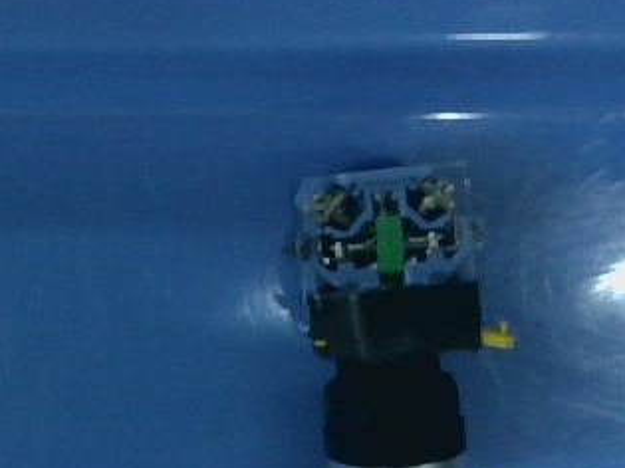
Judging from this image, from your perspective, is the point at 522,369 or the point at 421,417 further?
the point at 522,369

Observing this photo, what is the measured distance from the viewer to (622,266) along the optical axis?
0.22 metres

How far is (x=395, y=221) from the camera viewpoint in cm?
18.2

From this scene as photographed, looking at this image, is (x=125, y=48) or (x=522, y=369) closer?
(x=125, y=48)

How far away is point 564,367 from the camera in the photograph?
21.9 cm

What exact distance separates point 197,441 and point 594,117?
11.4 centimetres

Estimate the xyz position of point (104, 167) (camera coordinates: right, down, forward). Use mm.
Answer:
(-46, -15, 200)

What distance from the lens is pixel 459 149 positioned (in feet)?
0.69

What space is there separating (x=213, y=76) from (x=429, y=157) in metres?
0.05

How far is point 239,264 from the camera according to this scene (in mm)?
207

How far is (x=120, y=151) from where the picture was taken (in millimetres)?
201

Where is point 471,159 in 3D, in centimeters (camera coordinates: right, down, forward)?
(3.5, -1.6, 21.2)

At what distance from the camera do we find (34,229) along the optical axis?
0.20m

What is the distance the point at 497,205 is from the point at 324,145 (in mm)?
41

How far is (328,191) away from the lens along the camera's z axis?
183 millimetres

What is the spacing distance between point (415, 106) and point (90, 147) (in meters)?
0.07

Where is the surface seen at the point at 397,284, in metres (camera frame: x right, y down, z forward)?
(0.016, 0.010, 0.182)

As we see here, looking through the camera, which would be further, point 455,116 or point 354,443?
point 455,116

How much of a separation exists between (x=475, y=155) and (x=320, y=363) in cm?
5.8

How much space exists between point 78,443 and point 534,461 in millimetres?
106

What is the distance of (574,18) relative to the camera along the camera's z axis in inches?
7.34
